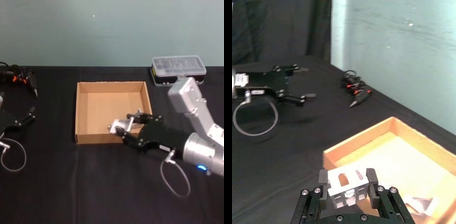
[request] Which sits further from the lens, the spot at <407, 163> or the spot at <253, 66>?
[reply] My answer is the spot at <253, 66>.
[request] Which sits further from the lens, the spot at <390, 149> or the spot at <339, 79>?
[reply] My answer is the spot at <339, 79>.
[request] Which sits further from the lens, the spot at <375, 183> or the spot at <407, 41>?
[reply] My answer is the spot at <407, 41>.
